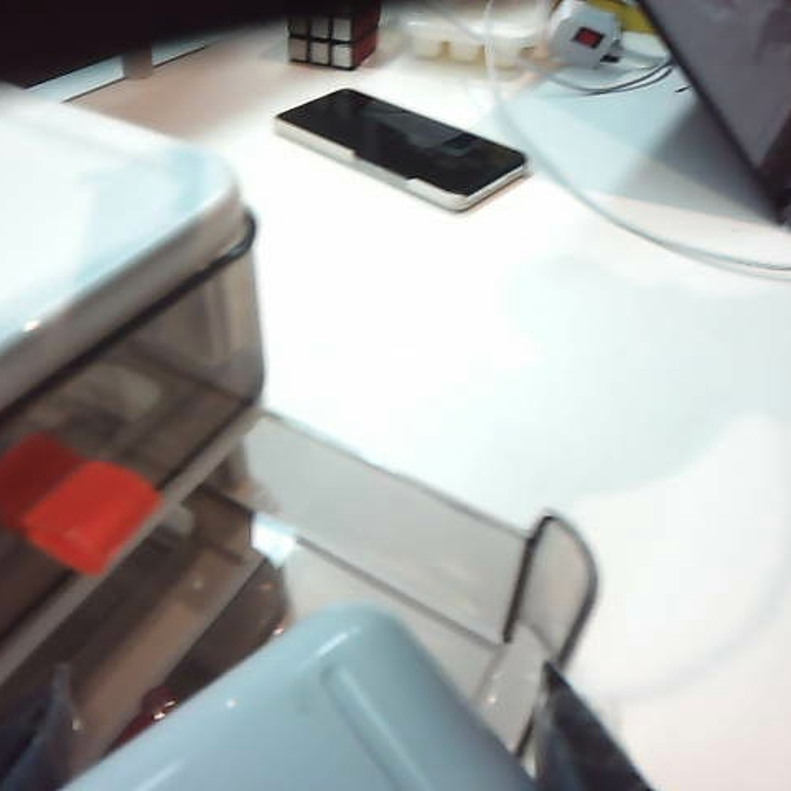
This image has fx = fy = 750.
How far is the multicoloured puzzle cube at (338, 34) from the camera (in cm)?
59.5
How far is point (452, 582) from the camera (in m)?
0.258
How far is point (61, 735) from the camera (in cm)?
9.1
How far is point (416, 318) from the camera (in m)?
0.367
